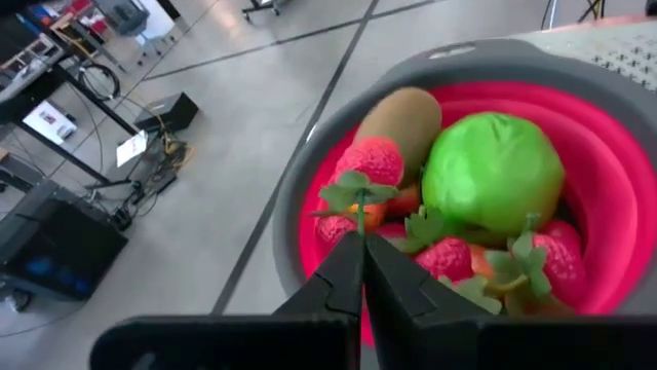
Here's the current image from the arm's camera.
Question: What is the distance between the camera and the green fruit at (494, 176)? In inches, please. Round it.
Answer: ~7 inches.

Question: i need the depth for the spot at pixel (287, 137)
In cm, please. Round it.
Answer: ~212 centimetres.

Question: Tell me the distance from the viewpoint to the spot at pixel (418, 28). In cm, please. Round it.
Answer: ~224 centimetres.

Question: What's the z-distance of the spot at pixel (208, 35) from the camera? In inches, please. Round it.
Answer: ~159 inches.

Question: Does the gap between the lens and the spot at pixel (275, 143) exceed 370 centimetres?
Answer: No.

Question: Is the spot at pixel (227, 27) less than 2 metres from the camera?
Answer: No.

